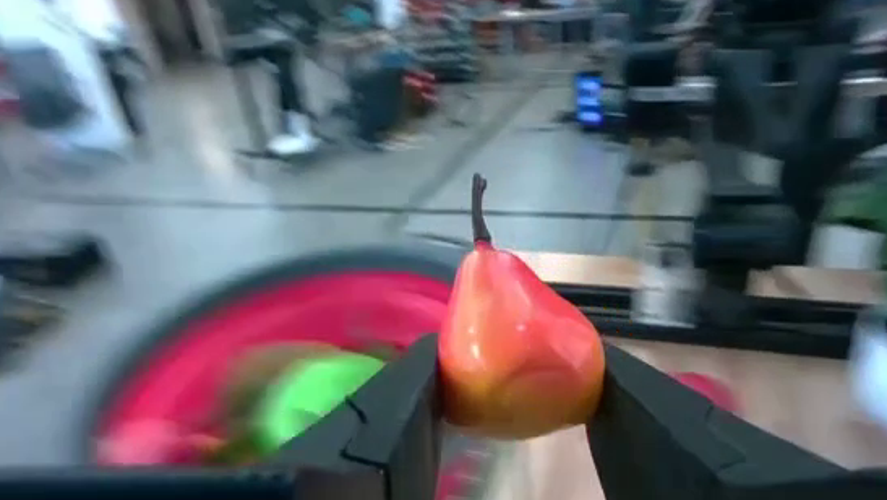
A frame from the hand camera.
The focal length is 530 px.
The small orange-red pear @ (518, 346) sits 2.5cm from the gripper's fingertips.
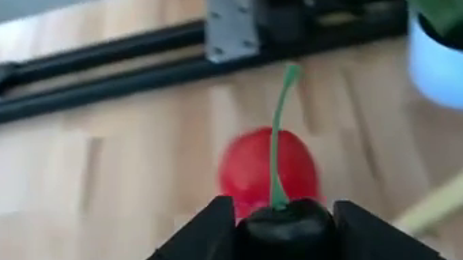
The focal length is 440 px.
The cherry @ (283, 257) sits 1.8cm from the gripper's fingertips.
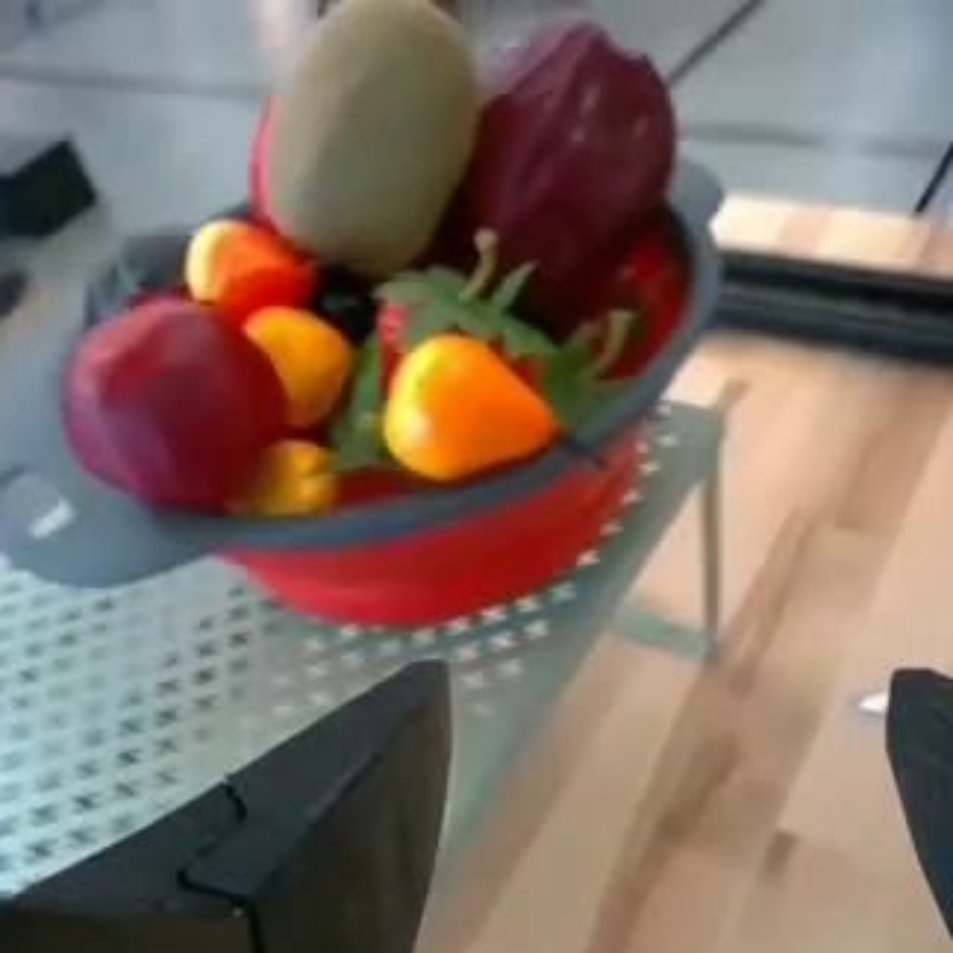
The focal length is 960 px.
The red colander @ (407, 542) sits 13.6cm from the gripper's fingertips.
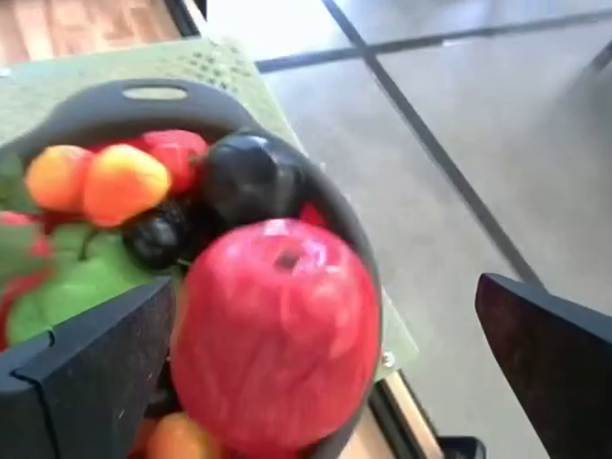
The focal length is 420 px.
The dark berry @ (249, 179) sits 9.6cm from the gripper's fingertips.
